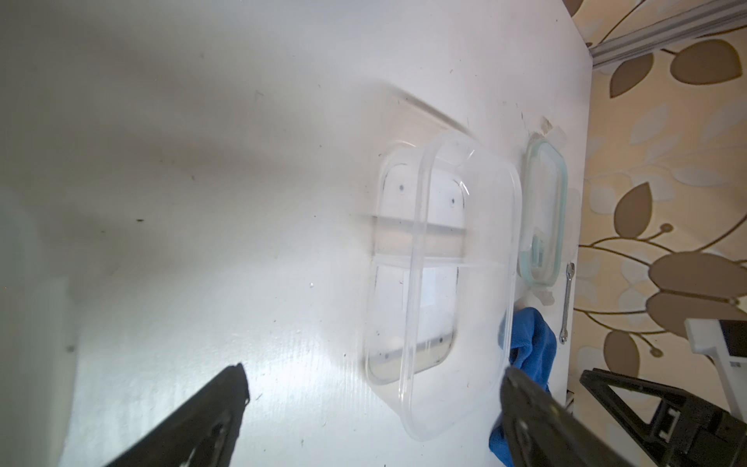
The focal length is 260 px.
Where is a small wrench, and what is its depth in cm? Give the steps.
Pixel: (567, 304)
Edge pixels: (562, 343), (571, 262)
Size in pixels = sqrt((571 - 562)**2 + (343 - 262)**2) = 81 px
Physical size ~ 15.2 cm
Depth = focal length * physical size / size in pixels = 260 * 15.2 / 81 = 48.8 cm
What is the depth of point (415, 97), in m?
0.23
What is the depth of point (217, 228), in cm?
13.8
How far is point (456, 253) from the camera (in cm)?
27.6
